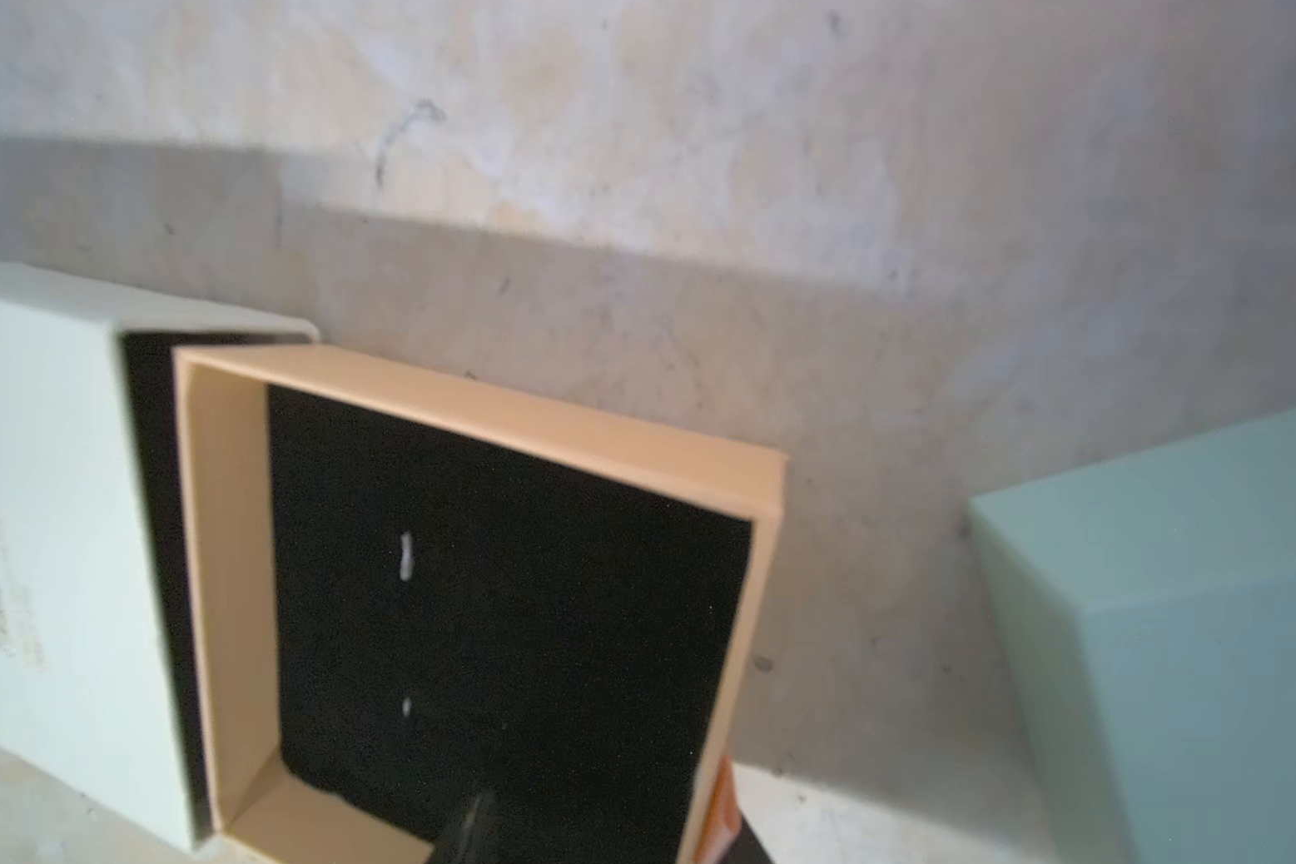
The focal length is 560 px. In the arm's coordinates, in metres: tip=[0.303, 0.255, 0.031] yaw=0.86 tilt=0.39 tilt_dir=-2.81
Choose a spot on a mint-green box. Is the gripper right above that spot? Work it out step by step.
Mint-green box: pixel (1234, 648)
Where the gripper would land: (633, 733)
Error right in the image ~ 0.063 m
Error up in the image ~ 0.049 m
Image right, in the arm's axes = (cos(yaw), sin(yaw)) = (cos(0.86), sin(0.86)) = (0.652, 0.758)
Image up, in the arm's axes = (-sin(yaw), cos(yaw)) = (-0.758, 0.652)
Move = error right * image right + error up * image up = 0.063 * (0.652, 0.758) + 0.049 * (-0.758, 0.652) = (0.004, 0.080) m
Goal = tip + move = (0.303, 0.255) + (0.004, 0.080) = (0.307, 0.335) m
Distance to move = sqrt(0.004**2 + 0.080**2) = 0.080 m
Lined up (within 0.02 m)? 0.080 >= 0.02, so no
